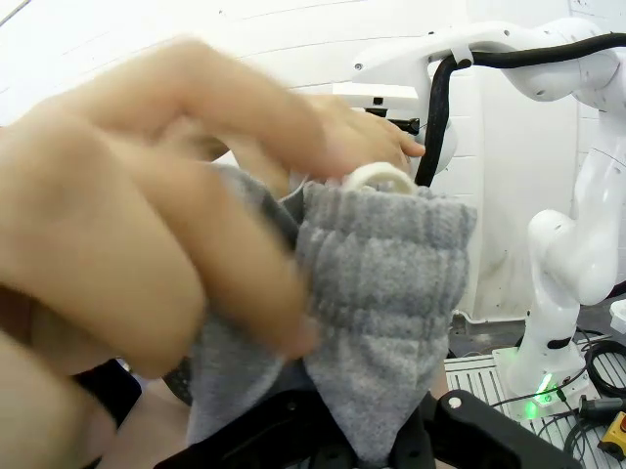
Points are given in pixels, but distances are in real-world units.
The distance of point (x=585, y=258) from point (x=514, y=339) is about 153 centimetres.
Measured from the camera, point (x=514, y=339) is 171 centimetres away.
The distance between the camera and point (x=476, y=131) comes out to 150 centimetres.
Between point (x=585, y=258) and point (x=257, y=32), the greater distance from the camera belongs to point (x=257, y=32).
Measured from the camera, point (x=518, y=191) is 156 centimetres away.
The actual distance between point (x=321, y=27) and point (x=476, y=131) is close to 88 centimetres.
